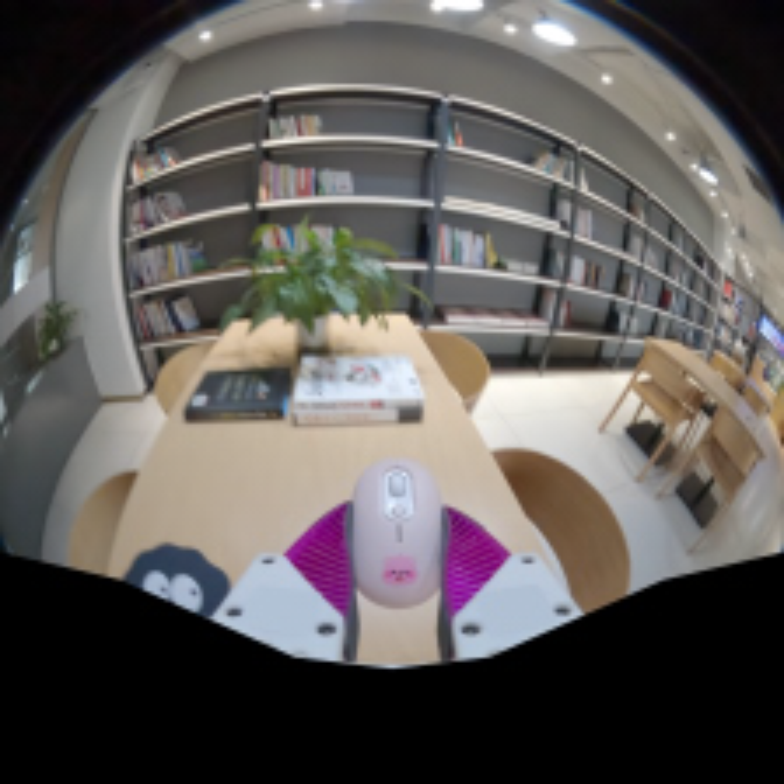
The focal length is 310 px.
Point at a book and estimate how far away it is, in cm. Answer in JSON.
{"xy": [390, 379], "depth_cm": 67.7}
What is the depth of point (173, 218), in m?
1.406
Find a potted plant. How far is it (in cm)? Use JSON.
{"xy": [348, 267], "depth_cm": 70.3}
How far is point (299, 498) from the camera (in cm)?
45.0
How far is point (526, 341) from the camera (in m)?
2.590
